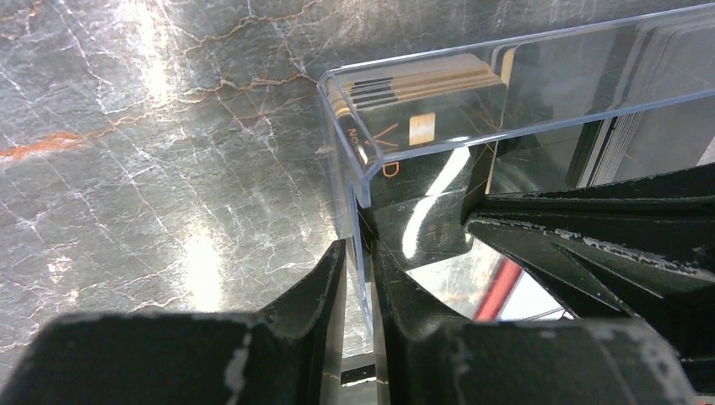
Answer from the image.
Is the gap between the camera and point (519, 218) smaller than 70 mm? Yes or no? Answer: No
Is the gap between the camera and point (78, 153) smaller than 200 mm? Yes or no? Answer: Yes
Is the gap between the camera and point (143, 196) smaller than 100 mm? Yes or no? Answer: No
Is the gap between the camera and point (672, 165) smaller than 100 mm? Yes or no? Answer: No
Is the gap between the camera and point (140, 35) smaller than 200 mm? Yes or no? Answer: Yes
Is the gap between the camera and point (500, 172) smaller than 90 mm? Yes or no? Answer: No
